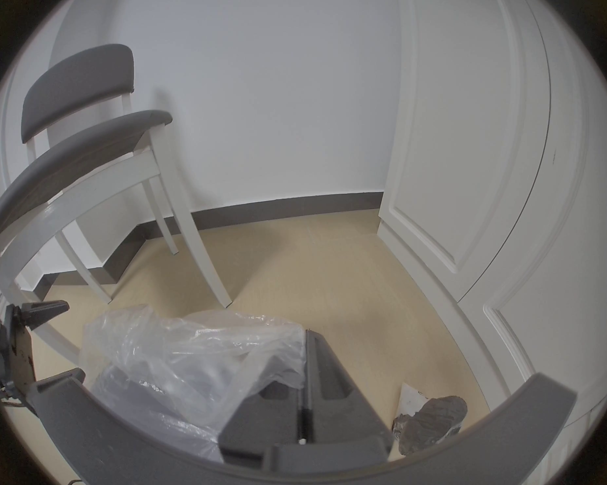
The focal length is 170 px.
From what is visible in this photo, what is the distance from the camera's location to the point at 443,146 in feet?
0.930

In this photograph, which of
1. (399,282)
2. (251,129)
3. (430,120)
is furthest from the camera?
(251,129)

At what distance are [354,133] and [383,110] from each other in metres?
0.164

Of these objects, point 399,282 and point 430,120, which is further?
point 399,282

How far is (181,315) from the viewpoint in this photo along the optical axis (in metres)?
0.378

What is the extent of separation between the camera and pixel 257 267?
0.528m

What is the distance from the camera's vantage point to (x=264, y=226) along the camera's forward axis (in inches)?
28.26

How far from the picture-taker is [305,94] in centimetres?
47.7

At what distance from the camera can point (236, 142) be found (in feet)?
1.765

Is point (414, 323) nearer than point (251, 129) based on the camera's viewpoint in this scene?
Yes

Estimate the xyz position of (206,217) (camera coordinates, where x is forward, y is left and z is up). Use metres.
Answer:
(0.678, 0.423, 0.110)

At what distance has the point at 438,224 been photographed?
34.3 cm

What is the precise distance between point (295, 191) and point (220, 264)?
1.357 ft

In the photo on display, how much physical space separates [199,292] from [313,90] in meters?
0.761

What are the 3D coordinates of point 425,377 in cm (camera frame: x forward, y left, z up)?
(25.2, -26.5, -28.8)

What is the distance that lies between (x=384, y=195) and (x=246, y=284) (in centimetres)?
53.5

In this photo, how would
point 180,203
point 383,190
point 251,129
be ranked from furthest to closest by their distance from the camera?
point 383,190
point 251,129
point 180,203

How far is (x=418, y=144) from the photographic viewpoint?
0.353 m

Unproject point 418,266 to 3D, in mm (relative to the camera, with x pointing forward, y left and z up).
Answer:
(438, -338, -68)

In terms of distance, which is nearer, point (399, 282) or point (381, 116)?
point (399, 282)

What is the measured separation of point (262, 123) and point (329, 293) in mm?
600

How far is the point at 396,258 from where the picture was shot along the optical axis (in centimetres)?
54.9

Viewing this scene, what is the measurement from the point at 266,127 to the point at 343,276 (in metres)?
0.566
